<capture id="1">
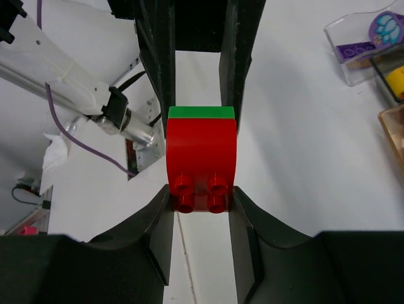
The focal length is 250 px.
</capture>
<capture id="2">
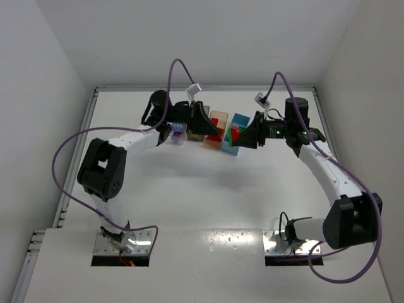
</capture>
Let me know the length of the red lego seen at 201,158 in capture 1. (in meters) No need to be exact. 0.05 m.
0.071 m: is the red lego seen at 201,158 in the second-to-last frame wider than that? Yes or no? No.
